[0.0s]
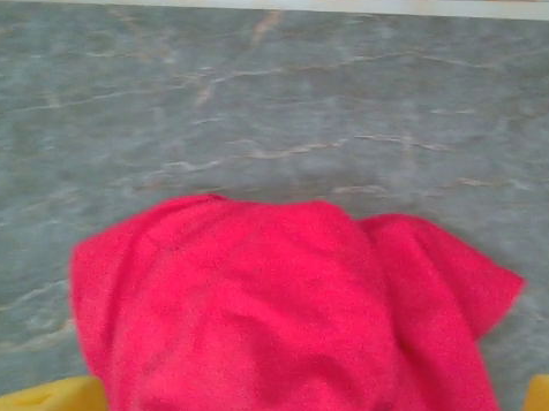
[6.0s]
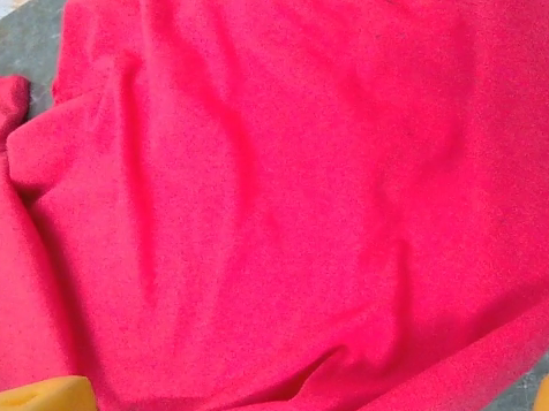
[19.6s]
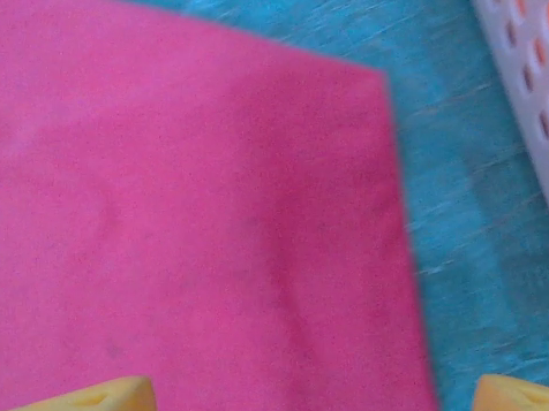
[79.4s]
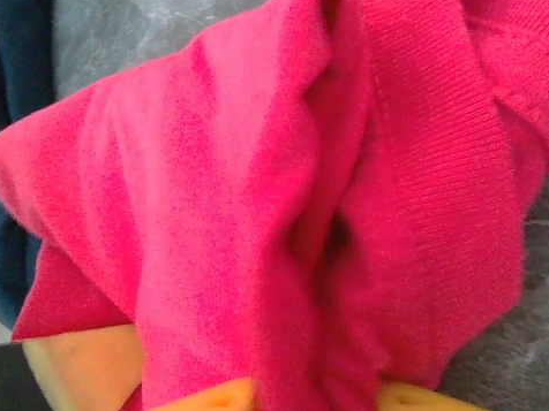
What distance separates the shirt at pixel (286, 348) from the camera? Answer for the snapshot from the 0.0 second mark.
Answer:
236 millimetres.
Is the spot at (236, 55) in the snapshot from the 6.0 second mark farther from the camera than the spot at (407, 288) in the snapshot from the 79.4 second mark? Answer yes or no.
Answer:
Yes.
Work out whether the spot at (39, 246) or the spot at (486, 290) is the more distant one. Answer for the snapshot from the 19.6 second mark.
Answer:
The spot at (39, 246).
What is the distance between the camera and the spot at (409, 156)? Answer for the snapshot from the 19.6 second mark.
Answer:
155 millimetres.
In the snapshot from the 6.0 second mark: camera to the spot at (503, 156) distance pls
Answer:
171 millimetres.
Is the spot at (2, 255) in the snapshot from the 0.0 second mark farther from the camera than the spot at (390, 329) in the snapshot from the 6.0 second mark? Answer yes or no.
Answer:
Yes.
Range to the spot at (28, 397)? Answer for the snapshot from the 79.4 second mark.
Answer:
123 millimetres.
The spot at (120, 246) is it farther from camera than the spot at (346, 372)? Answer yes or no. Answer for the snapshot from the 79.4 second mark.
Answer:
Yes.
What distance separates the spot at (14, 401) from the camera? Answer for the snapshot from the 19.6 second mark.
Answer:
192 millimetres.
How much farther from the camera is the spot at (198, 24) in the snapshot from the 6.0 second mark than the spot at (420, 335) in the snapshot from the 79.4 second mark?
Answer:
195 millimetres.
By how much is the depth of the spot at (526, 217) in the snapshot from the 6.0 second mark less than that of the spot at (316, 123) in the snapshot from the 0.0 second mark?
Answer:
180 millimetres.
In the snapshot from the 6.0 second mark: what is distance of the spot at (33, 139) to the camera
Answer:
334 millimetres.
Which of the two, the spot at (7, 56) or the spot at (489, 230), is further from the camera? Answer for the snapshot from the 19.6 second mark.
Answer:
The spot at (7, 56).
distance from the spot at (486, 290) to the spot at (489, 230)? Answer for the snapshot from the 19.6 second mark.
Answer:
20 millimetres.
